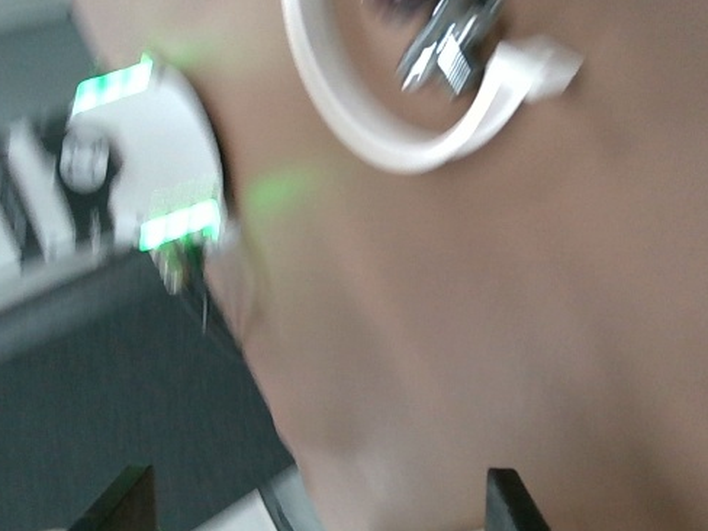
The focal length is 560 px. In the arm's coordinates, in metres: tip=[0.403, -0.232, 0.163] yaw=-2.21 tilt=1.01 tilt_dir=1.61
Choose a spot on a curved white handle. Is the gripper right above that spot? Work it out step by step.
Curved white handle: pixel (533, 68)
Going straight down, the gripper lands at: (625, 278)
Error right in the image ~ -0.051 m
Error up in the image ~ 0.083 m
Image right, in the arm's axes = (cos(yaw), sin(yaw)) = (cos(-2.21), sin(-2.21)) = (-0.597, -0.803)
Image up, in the arm's axes = (-sin(yaw), cos(yaw)) = (0.803, -0.597)
Move = error right * image right + error up * image up = -0.051 * (-0.597, -0.803) + 0.083 * (0.803, -0.597) = (0.097, -0.009) m
Goal = tip + move = (0.403, -0.232) + (0.097, -0.009) = (0.500, -0.241) m
Distance to move = sqrt(0.097**2 + (-0.009)**2) = 0.097 m
Lined up (within 0.02 m)? 0.097 >= 0.02, so no
